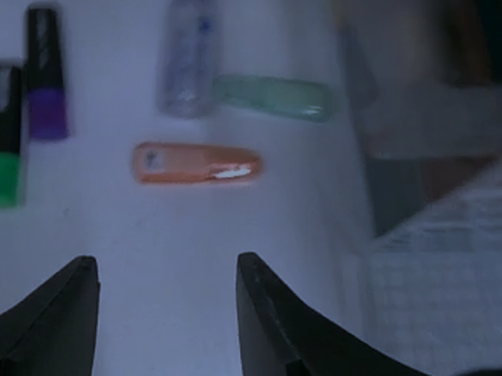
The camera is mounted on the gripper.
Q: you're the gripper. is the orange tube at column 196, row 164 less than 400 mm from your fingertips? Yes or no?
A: yes
